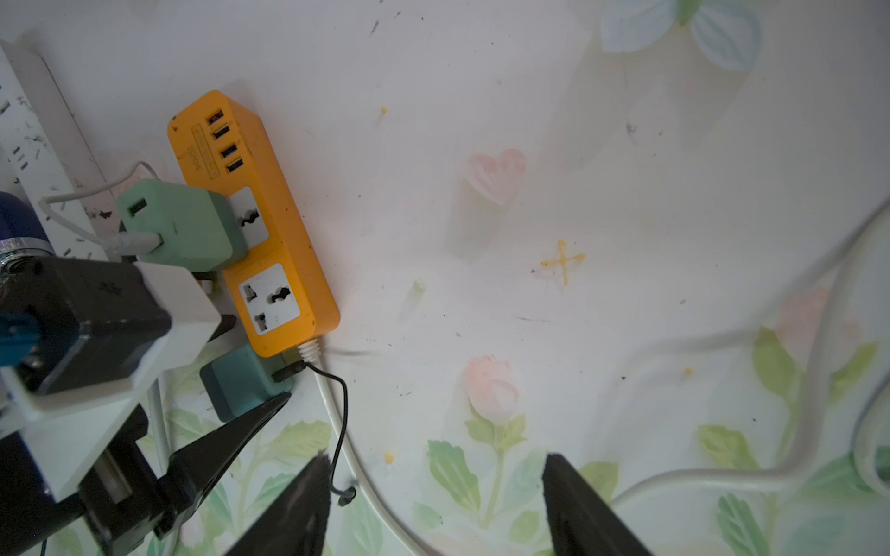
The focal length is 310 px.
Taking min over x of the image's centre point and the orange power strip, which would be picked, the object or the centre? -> the object
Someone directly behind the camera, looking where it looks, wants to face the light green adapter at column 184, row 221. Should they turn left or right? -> left
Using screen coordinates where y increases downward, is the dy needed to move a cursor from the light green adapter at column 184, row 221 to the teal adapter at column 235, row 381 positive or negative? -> positive
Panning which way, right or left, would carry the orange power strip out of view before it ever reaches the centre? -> right
